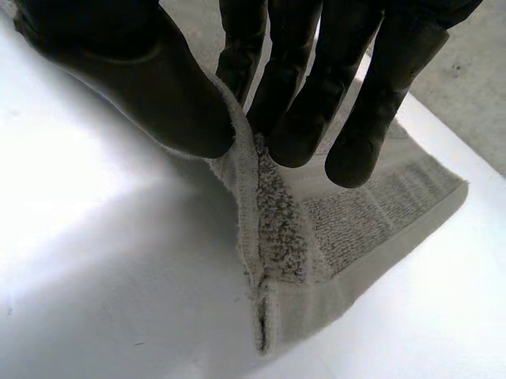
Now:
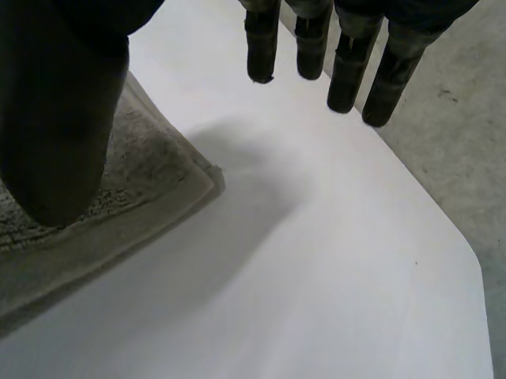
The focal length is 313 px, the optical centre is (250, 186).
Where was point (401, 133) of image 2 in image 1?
out of view
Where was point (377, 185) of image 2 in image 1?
out of view
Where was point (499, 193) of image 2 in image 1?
out of view
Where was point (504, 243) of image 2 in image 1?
out of view
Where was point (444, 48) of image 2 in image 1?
out of view
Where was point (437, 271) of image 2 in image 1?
out of view
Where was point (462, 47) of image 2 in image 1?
out of view
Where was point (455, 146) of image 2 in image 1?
out of view
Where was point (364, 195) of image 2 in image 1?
out of view
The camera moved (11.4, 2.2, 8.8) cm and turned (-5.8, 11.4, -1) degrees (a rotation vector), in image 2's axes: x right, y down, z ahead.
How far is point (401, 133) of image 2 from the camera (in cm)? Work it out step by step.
In image 1: out of view, so can't triangulate
Estimated depth ~ 49.3 cm
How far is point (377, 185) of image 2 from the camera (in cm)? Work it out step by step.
In image 1: out of view, so can't triangulate
Estimated depth ~ 39.7 cm
